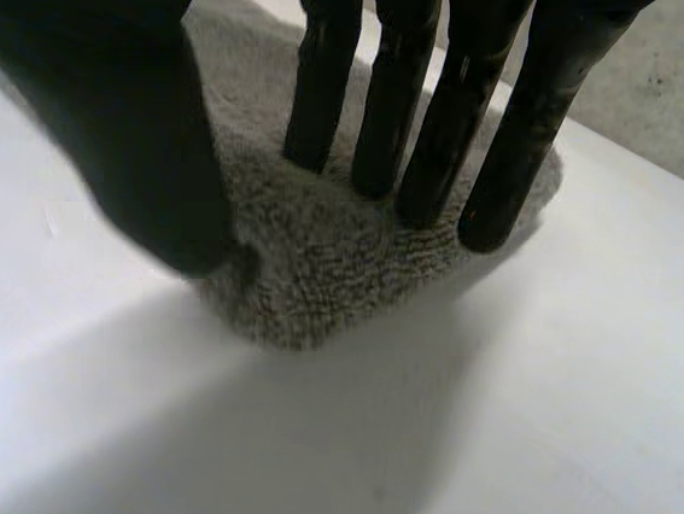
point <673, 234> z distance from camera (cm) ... 43
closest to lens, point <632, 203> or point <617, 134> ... point <632, 203>
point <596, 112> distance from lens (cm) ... 59
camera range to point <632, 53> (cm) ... 55
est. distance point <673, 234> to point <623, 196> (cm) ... 6
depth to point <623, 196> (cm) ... 47
